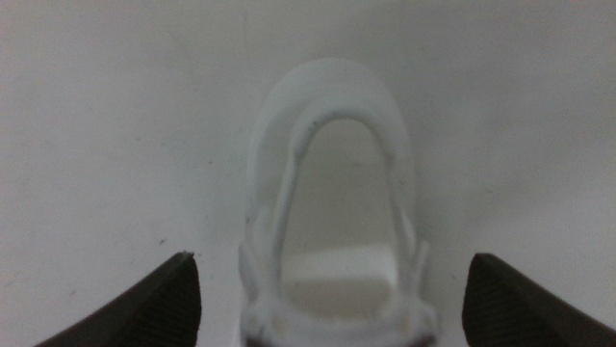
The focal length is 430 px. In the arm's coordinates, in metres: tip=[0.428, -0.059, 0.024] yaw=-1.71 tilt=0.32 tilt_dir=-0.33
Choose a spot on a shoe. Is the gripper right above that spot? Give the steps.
Shoe: at (331, 201)
Where the gripper would land: (320, 269)
Error right in the picture ≈ 0.004 m
Error up in the picture ≈ 0.023 m
Picture right, in the arm's axes = (cos(yaw), sin(yaw)) = (cos(-1.71), sin(-1.71)) = (-0.139, -0.990)
Picture up, in the arm's axes = (-sin(yaw), cos(yaw)) = (0.990, -0.139)
Move = error right × picture right + error up × picture up = 0.004 × (-0.139, -0.990) + 0.023 × (0.990, -0.139) = (0.022, -0.007) m
Goal = tip + move = (0.428, -0.059) + (0.022, -0.007) = (0.450, -0.066) m
Distance to move = √(0.022² + (-0.007)²) = 0.023 m
Lined up (within 0.02 m)? 0.023 ≥ 0.02, so no
